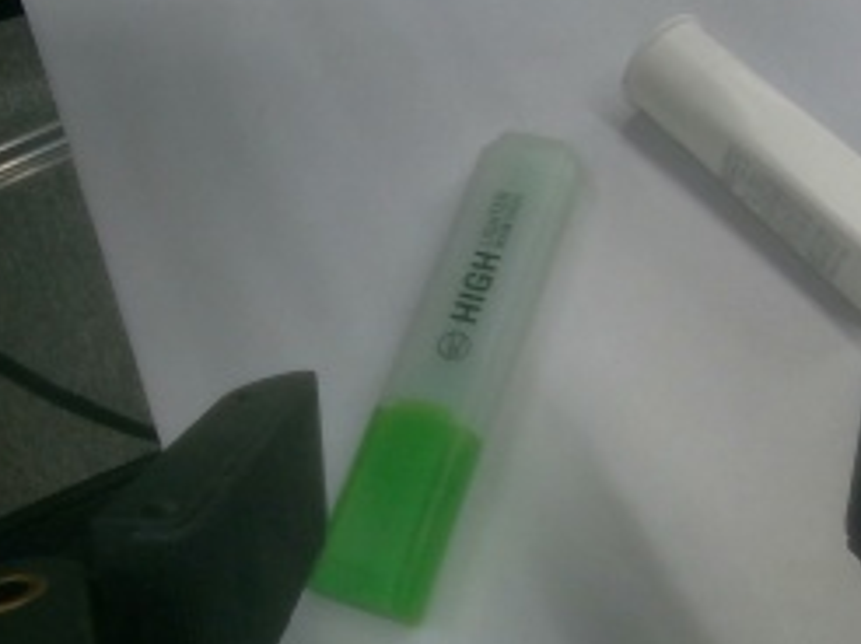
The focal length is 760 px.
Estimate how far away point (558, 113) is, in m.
0.21
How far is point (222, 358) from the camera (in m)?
0.18
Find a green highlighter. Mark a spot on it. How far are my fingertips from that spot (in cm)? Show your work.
Where the fingertips would meet: pixel (576, 408), depth ≈ 11.2 cm
Green highlighter: pixel (400, 495), depth ≈ 15.0 cm
Ahead = object depth - fingertip depth = 15.0 - 11.2 = 3.8 cm
Right of the fingertips ≈ -3.2 cm
Down from the fingertips ≈ 1.9 cm
Straight-line distance = √(ahead² + right² + down²) = √(3.8² + (-3.2)² + 1.9²) = 5.3 cm
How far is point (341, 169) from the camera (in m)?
0.21
